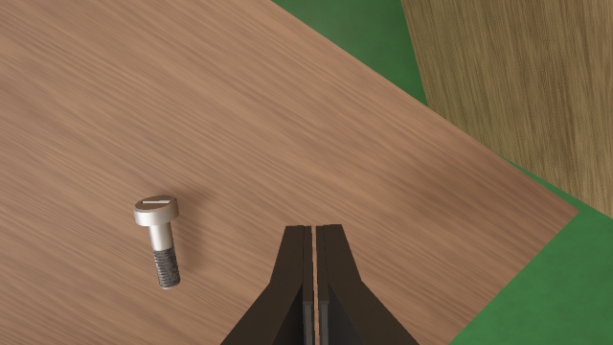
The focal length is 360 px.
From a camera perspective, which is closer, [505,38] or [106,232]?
[106,232]

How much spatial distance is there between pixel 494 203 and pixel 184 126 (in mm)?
119

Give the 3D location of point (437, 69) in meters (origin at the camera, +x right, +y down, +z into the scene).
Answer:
(0.303, -0.238, 0.823)

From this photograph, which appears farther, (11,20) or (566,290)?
(566,290)

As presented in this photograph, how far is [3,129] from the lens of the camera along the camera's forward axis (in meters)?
0.13

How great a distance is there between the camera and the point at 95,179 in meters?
0.14

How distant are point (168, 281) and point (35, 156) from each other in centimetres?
6.9

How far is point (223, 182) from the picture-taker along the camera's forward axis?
136 millimetres

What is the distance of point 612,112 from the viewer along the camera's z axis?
0.34m

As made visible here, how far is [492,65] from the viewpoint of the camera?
54.3cm

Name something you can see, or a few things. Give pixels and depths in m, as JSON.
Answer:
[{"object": "bolt", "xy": [161, 235], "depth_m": 0.131}]

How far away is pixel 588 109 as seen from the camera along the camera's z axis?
0.37 metres

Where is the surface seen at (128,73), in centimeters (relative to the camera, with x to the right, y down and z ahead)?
(-6.2, -3.5, 12.4)

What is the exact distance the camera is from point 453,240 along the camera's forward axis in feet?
0.46

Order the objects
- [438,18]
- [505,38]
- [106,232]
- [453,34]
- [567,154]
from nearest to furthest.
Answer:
[106,232], [567,154], [505,38], [453,34], [438,18]

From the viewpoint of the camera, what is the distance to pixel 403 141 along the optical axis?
0.419 feet

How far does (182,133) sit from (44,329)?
117 mm

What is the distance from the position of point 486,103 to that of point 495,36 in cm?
13.9
